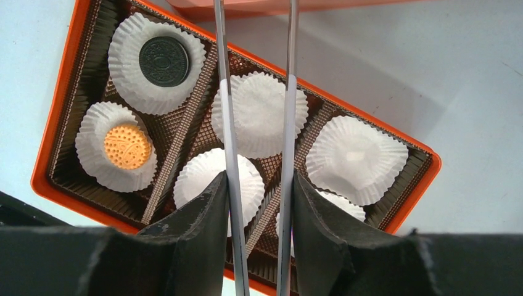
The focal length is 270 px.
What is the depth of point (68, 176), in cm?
26.5
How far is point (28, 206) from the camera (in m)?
0.324
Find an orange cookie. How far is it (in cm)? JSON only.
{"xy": [126, 143], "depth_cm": 26.9}
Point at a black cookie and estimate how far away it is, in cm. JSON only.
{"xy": [164, 58], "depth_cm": 24.7}
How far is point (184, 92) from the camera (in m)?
0.257
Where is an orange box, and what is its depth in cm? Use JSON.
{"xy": [44, 188], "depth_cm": 24.7}
